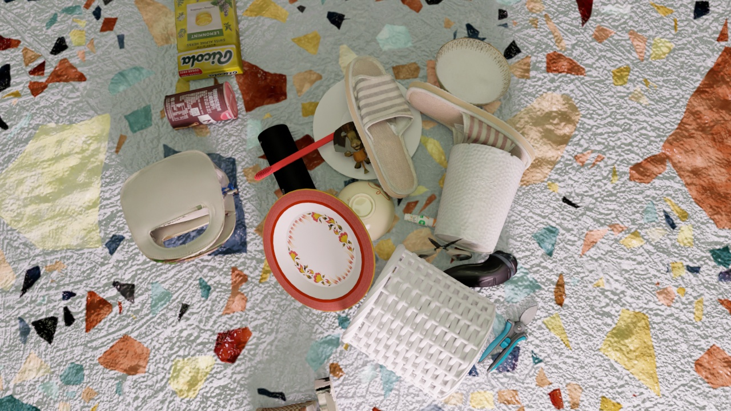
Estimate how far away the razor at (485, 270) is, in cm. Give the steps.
Opposite edges: (455, 279), (515, 257)
True size parallel to the image plane ≈ 11.6 cm
Apparent size = √((515 - 455)² + (279 - 257)²) = 64 px
Focal length ≈ 520 px
Depth = focal length · true size / apparent size = 520 · 11.6 / 64 = 94.2 cm
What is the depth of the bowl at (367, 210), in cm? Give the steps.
Opposite edges: (350, 183), (388, 231)
True size parallel to the image plane ≈ 11.2 cm
Apparent size = √((388 - 350)² + (231 - 183)²) = 61 px
Depth = focal length · true size / apparent size = 520 · 11.2 / 61 = 95.5 cm
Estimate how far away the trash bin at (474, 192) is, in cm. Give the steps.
Opposite edges: (494, 147), (458, 247)
True size parallel to the image plane ≈ 18.5 cm
Apparent size = √((494 - 458)² + (247 - 147)²) = 106 px
Depth = focal length · true size / apparent size = 520 · 18.5 / 106 = 90.8 cm
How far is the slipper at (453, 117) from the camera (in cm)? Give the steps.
Opposite edges: (407, 90), (534, 158)
True size parallel to the image plane ≈ 26.2 cm
Apparent size = √((534 - 407)² + (158 - 90)²) = 144 px
Depth = focal length · true size / apparent size = 520 · 26.2 / 144 = 94.6 cm
